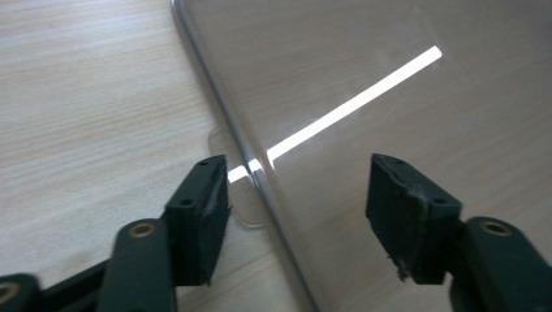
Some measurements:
Point (310, 129) and point (445, 252) differ in depth, and the closer of them is point (445, 252).
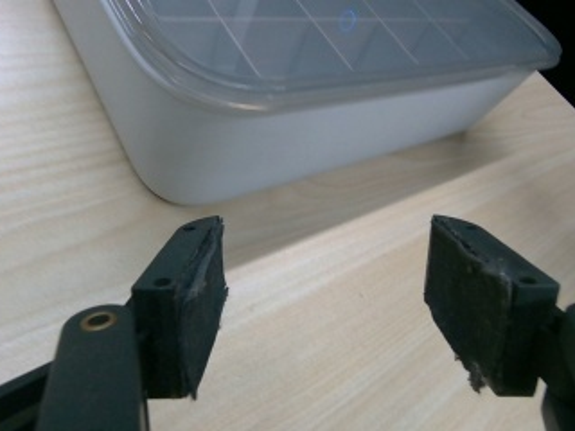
Point (383, 76) and point (394, 259) differ in depth, and the closer of them is point (383, 76).
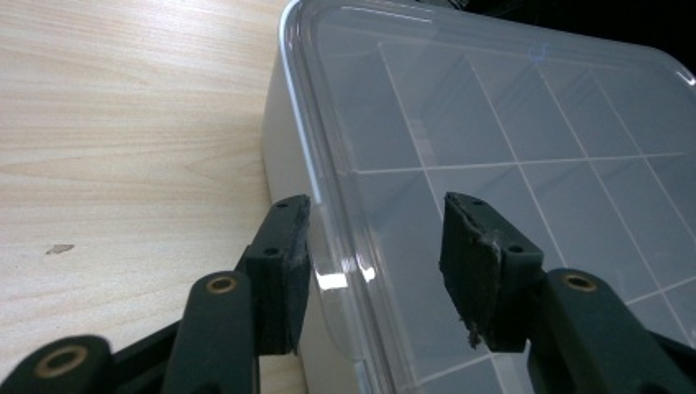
Point (79, 187) and point (163, 130) differ in depth, and the closer of them is point (79, 187).
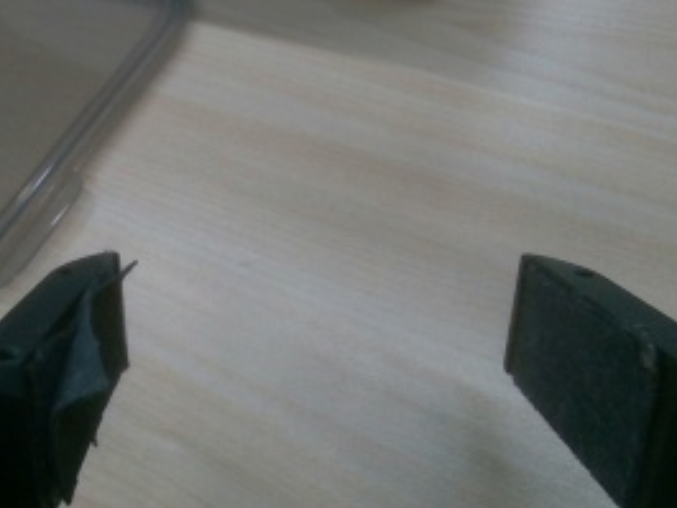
Point (371, 108) and point (660, 330) differ in depth, and the closer of them is point (660, 330).
